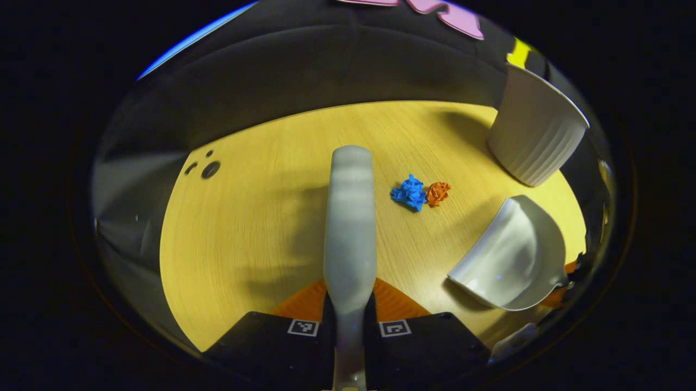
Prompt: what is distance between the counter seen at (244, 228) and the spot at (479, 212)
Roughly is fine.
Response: 0.35m

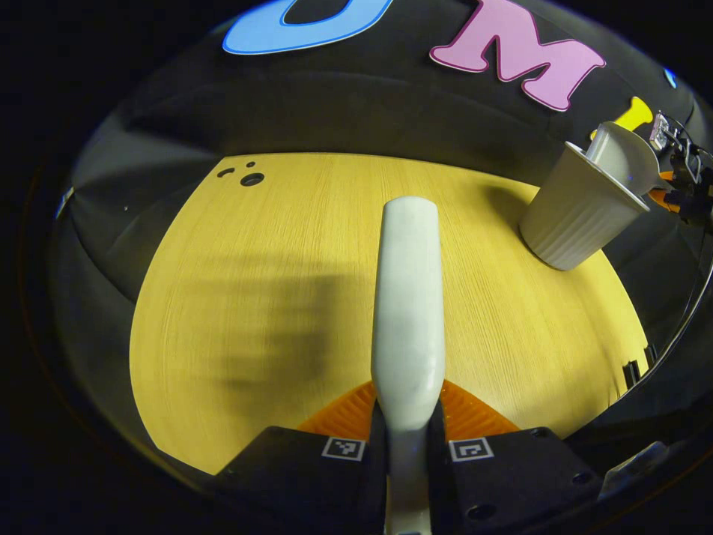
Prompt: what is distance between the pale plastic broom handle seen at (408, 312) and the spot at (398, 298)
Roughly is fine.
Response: 0.01m

